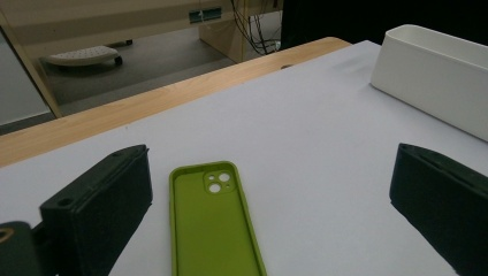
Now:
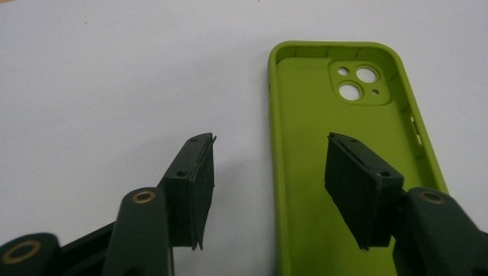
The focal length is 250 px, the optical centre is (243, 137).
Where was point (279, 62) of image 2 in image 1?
[175, 178]
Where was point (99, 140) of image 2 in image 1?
hidden
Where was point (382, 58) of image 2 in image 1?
[230, 167]
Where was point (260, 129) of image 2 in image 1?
[165, 216]
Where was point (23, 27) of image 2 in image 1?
[18, 179]
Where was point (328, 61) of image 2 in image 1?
[203, 173]
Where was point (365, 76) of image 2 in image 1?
[223, 178]
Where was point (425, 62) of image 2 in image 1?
[255, 165]
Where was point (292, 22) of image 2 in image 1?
[185, 153]
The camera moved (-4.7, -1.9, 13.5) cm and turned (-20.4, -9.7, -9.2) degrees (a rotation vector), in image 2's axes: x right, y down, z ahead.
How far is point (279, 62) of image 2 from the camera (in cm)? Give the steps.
In image 1: (175, 178)
Lens distortion: small
Without the rotation = (175, 178) rotated by (20.4, 9.7, 9.2) degrees = (220, 80)
Parallax in x = 220 − 279 = -59 px
Pixels from centre = 220 − 243 = -23 px
Depth = (focal length × move right − pixels from centre × move ahead) ÷ parallax = (250 × (-4.7) − (-23) × 13.5) ÷ (-59) = (-1175 − (-310.5)) ÷ (-59) = -864.5 ÷ (-59) = 14.7 cm
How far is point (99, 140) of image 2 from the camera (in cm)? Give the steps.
In image 1: hidden, so can't triangulate
Estimated depth ≈ 12.9 cm
